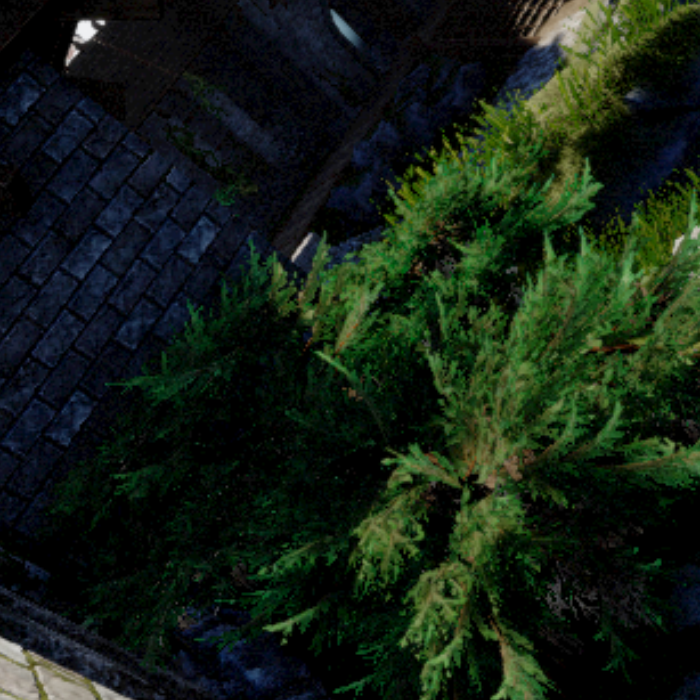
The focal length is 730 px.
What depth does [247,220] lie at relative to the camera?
93.3ft

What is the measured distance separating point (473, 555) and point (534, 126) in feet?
21.3

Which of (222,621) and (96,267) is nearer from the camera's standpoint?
(222,621)

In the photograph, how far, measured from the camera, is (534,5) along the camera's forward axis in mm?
25901

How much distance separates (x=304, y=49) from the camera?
26.8 m

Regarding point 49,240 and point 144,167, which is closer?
point 49,240

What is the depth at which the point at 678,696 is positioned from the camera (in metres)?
1.98

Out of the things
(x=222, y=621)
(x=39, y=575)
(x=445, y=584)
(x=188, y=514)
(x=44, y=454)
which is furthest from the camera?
(x=44, y=454)

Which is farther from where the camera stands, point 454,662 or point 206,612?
point 206,612

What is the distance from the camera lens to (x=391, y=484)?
2478mm

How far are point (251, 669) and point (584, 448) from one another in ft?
7.36

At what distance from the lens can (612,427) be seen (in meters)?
1.89

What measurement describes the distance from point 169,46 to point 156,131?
3.48 meters

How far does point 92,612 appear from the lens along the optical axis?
3.69 m

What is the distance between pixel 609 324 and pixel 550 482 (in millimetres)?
941

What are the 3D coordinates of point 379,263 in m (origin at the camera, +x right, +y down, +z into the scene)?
(0.18, -0.52, 4.40)

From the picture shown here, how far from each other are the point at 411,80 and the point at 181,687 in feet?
78.5

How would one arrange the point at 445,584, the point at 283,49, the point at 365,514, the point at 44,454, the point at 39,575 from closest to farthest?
the point at 445,584 < the point at 365,514 < the point at 39,575 < the point at 44,454 < the point at 283,49

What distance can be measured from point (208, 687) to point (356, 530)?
1689 mm

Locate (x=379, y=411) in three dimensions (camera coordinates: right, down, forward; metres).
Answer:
(0.11, 0.24, 2.83)

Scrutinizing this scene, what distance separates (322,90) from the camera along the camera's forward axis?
28.1m

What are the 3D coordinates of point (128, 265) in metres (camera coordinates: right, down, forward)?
(-1.58, -0.60, 5.22)

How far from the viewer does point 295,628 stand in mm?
3721
